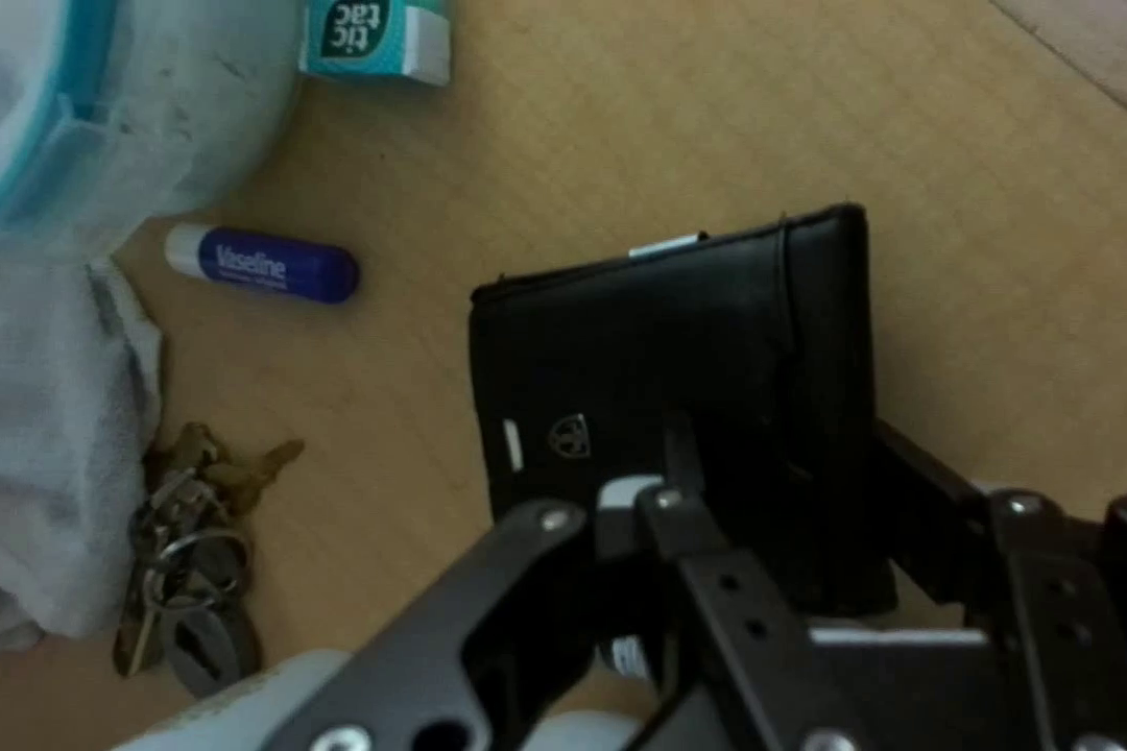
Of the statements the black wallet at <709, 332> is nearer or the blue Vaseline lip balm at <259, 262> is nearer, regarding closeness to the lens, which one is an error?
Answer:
the blue Vaseline lip balm is nearer
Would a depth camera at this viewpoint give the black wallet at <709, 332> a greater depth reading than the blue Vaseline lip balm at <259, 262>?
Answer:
no
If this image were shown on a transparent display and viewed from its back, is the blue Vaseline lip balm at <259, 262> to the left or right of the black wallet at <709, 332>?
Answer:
right
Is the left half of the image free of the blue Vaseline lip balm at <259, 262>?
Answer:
no
